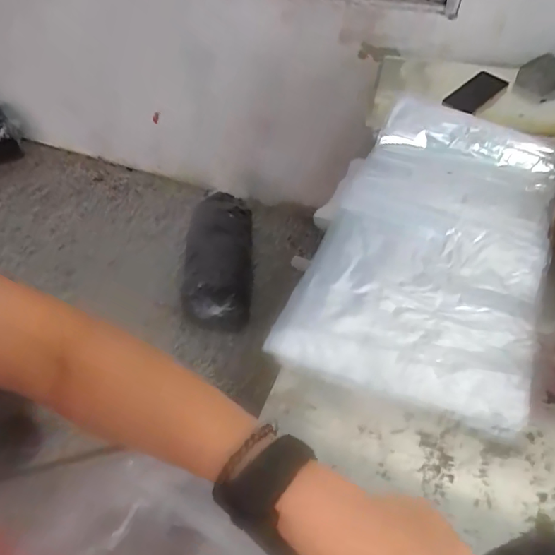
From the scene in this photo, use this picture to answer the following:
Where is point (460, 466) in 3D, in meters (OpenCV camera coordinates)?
(0.238, 0.246, 0.647)

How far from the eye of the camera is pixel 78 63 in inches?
65.92

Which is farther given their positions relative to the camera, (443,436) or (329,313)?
(329,313)

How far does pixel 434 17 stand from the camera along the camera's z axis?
112.7 cm

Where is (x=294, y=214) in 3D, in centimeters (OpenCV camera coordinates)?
(5.9, -22.3, 175.8)

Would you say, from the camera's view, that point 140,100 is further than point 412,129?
Yes

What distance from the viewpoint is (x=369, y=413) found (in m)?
0.695

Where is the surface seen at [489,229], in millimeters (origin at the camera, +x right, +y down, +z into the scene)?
(370, -84, 862)

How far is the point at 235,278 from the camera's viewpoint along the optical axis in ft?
4.784

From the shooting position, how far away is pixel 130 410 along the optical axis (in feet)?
1.008

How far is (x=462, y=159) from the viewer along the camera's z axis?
1024 mm

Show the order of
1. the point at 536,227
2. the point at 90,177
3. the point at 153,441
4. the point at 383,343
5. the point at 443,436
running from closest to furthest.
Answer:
the point at 153,441 → the point at 443,436 → the point at 383,343 → the point at 536,227 → the point at 90,177

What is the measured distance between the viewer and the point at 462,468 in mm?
645

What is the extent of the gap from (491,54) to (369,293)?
90.3cm

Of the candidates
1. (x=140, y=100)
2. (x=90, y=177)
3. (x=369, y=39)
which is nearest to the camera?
(x=369, y=39)

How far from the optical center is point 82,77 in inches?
67.36

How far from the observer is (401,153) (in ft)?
3.361

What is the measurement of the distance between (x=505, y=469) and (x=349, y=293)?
0.332 meters

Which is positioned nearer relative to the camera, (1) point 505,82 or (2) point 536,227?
(2) point 536,227

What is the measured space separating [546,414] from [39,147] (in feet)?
6.665

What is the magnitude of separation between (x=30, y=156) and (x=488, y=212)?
182.2cm

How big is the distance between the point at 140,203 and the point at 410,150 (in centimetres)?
114.2

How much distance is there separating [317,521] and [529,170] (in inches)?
37.02
